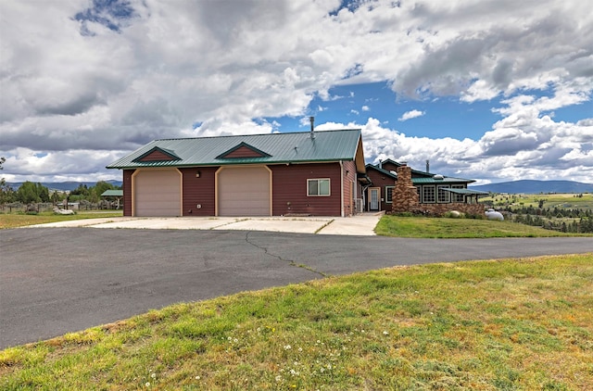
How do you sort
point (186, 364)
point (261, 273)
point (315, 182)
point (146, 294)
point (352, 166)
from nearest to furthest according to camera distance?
point (186, 364), point (146, 294), point (261, 273), point (315, 182), point (352, 166)

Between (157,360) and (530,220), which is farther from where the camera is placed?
(530,220)

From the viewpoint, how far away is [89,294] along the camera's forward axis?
529cm

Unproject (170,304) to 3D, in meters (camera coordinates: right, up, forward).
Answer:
(-1.68, -1.45, 4.75)

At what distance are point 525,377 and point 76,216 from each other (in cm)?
2481

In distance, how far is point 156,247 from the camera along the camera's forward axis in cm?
955

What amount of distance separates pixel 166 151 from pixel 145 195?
2831 millimetres

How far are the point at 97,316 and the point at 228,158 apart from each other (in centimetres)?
1580

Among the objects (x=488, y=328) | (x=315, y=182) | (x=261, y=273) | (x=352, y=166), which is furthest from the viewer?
(x=352, y=166)

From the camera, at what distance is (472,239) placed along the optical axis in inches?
468

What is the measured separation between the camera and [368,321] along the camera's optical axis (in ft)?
13.1

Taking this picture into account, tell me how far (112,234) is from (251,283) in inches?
328

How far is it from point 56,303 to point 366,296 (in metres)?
4.25

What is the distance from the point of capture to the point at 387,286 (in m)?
5.39

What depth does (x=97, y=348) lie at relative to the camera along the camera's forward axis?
336 centimetres

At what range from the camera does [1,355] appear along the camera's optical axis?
325 cm

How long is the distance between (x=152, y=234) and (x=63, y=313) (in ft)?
26.2

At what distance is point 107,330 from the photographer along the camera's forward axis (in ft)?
12.7

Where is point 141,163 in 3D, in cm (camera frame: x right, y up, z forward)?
(-897, 185, 2062)

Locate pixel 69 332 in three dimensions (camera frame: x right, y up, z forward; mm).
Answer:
(-2469, -1484, 3875)

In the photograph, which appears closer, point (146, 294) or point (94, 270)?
point (146, 294)

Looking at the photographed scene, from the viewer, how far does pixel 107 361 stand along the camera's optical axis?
312 centimetres

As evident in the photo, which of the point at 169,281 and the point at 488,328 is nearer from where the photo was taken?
the point at 488,328
